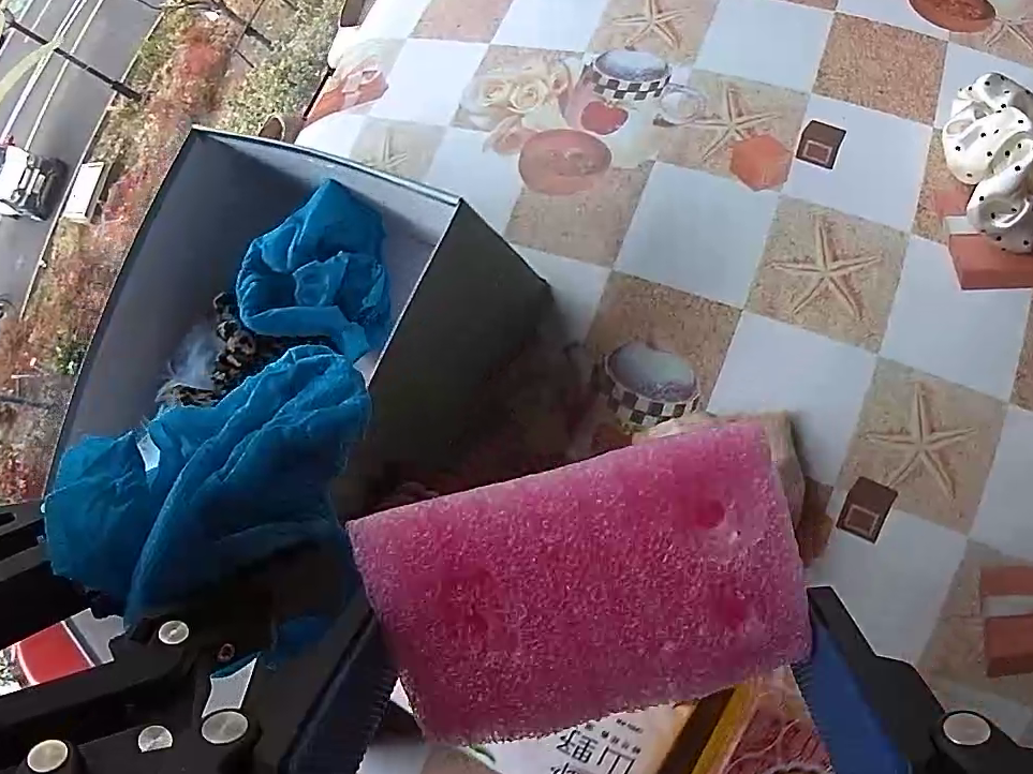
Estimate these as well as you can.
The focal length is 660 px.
Where in the image do you see a pink sponge, and how far from the camera (in cm)? Answer: column 589, row 568, 10.1 cm
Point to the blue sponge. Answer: This image doesn't seem to have a blue sponge in it.
